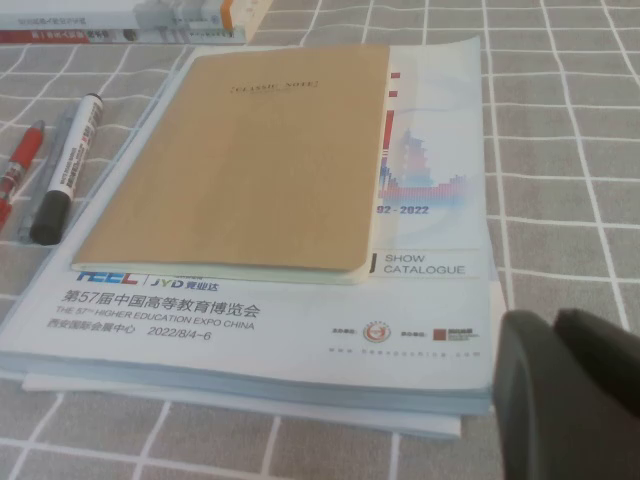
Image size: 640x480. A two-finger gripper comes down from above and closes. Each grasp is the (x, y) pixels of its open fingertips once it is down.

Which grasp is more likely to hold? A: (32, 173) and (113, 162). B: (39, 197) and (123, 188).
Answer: A

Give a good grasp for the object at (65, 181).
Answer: [[46, 165], [102, 161]]

